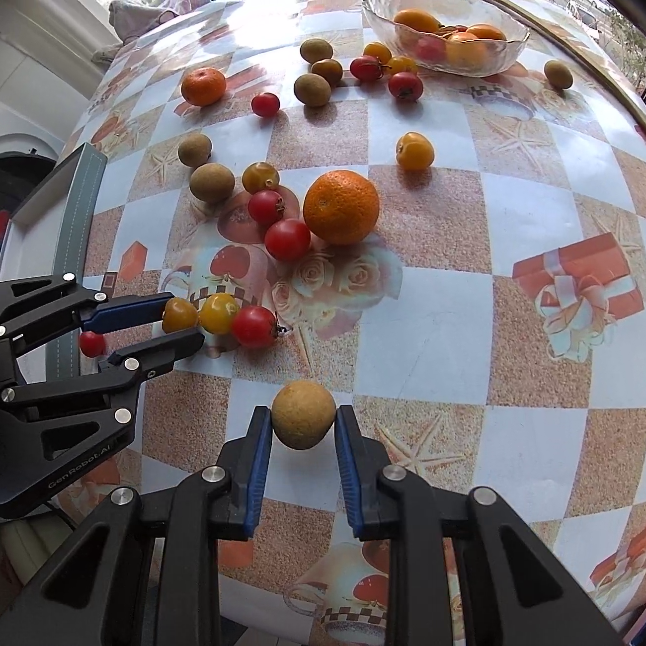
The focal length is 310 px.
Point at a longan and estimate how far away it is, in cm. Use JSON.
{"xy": [303, 415], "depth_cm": 10.5}
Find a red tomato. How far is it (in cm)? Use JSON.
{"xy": [92, 344], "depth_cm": 18.3}
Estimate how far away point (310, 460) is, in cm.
14.4
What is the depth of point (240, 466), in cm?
8.0
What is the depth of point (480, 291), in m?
0.128
